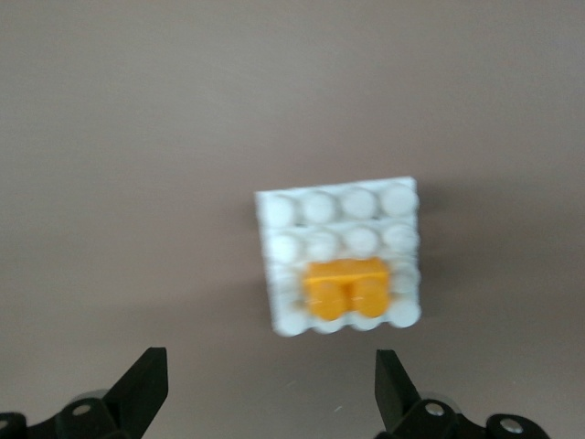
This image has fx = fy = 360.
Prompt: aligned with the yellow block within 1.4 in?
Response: no

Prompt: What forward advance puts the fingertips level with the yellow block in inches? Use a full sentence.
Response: Measured along the approach axis, the fingertips are short of the yellow block by 4.4 in.

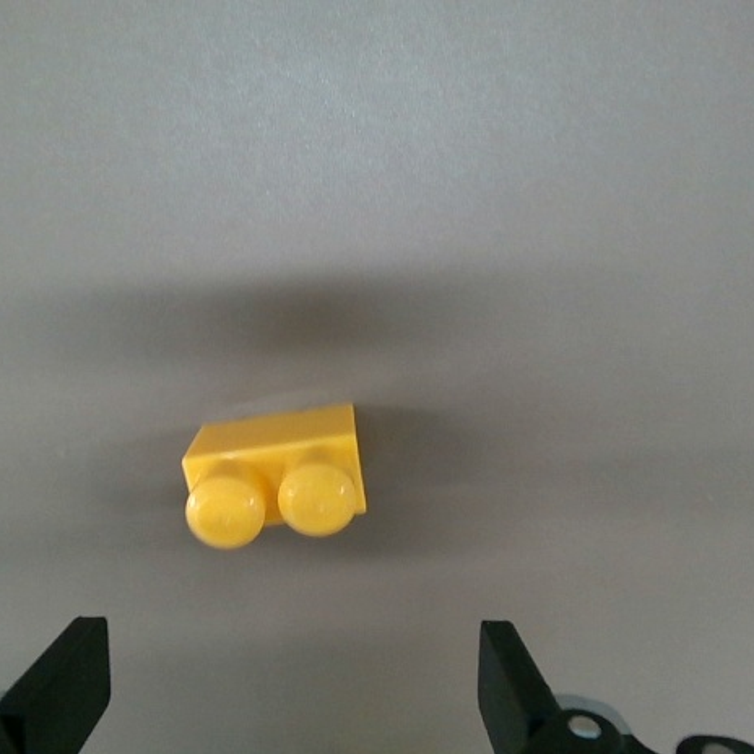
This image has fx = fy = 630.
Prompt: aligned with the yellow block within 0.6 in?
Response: no

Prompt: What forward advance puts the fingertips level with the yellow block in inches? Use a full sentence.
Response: Measured along the approach axis, the fingertips are short of the yellow block by 2.7 in.

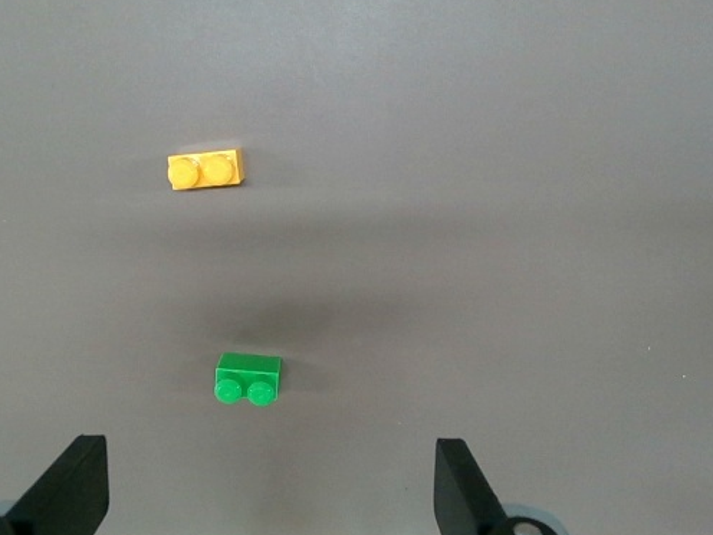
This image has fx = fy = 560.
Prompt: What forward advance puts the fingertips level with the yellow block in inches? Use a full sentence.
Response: Measured along the approach axis, the fingertips are short of the yellow block by 13.9 in.

